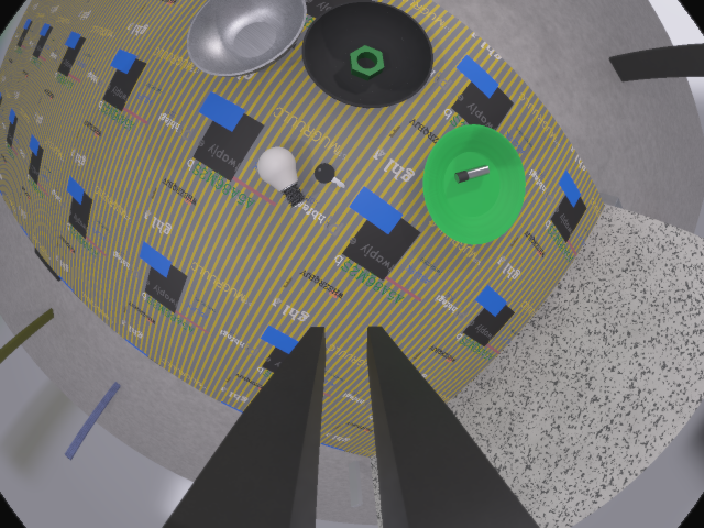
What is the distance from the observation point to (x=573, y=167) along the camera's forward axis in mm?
320

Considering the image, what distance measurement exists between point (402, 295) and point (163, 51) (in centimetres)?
53.9

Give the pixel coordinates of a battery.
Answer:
(471, 173)

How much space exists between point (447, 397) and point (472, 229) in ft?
1.189

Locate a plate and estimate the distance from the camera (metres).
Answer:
(477, 197), 0.332 metres

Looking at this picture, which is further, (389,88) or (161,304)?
(161,304)

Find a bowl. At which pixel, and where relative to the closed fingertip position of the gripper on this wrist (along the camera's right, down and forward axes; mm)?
[376, 33], offset (34, -331, 127)

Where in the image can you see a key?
(327,174)

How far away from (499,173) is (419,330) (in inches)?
10.85

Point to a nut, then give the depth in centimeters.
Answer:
[370,55], 25.0 centimeters

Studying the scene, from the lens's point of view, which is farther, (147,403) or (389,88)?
(147,403)

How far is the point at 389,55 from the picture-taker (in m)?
0.259

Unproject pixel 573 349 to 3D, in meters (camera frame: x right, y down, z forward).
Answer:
(0.372, 0.143, 0.309)

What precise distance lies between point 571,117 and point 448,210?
1.618 meters

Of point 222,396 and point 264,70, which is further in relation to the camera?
point 222,396

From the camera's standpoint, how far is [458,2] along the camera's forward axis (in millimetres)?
790

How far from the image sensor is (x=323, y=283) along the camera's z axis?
0.369 m

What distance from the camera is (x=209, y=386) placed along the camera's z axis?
0.439 m

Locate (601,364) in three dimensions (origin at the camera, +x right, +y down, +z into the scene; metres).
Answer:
(0.382, 0.155, 0.248)

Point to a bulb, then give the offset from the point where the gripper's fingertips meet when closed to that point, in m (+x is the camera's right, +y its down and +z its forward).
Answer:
(282, 174), offset (-0.076, -0.136, 0.160)

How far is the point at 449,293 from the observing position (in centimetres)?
38.7

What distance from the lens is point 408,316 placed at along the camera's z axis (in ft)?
1.303

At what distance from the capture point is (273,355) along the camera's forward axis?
0.412 m
